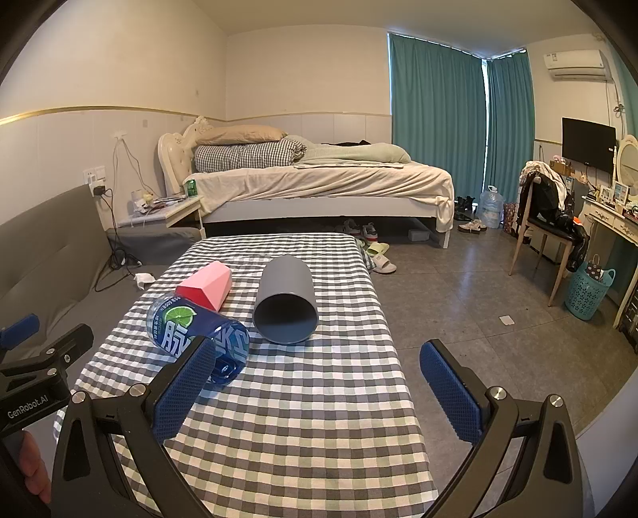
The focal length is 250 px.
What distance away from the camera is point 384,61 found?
7.544 ft

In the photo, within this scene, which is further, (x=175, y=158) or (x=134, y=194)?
(x=175, y=158)

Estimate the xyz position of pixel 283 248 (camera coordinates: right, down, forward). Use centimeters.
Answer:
(-7.3, -4.1, 51.7)

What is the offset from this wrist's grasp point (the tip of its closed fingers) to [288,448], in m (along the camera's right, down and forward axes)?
(-0.025, 0.109, 0.028)

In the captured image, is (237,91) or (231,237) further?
(237,91)

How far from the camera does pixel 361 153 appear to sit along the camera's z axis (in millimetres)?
1949

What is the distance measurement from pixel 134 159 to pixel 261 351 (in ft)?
5.29

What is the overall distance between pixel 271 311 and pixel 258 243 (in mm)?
288

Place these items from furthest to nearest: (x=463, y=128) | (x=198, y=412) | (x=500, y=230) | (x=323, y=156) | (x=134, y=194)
(x=463, y=128) > (x=500, y=230) > (x=323, y=156) > (x=134, y=194) > (x=198, y=412)

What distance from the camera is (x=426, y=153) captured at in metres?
2.85

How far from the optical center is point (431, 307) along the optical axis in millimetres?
1120

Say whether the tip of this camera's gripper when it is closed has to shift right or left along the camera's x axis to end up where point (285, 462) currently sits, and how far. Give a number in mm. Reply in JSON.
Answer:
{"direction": "left", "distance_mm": 26}

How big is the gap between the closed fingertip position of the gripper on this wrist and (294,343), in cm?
15.1

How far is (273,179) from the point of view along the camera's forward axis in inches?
61.27

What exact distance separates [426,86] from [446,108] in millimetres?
412

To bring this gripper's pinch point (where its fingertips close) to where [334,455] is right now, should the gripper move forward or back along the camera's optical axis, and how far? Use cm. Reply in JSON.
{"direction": "forward", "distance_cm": 2.2}

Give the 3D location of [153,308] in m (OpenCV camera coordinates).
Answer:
(-0.179, 0.044, 0.221)

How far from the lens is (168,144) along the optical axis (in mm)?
1367

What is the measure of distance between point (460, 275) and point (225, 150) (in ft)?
6.21

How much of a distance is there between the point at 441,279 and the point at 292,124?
2518 mm

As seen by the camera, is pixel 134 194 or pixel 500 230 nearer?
pixel 134 194

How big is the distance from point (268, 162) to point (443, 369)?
1.79 m

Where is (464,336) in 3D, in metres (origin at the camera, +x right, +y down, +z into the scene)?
(0.644, 0.306, 0.914)

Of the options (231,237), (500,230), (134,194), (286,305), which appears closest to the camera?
(286,305)

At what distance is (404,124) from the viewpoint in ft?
8.82

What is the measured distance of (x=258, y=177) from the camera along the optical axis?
1.55 meters

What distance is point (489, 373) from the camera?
716 mm
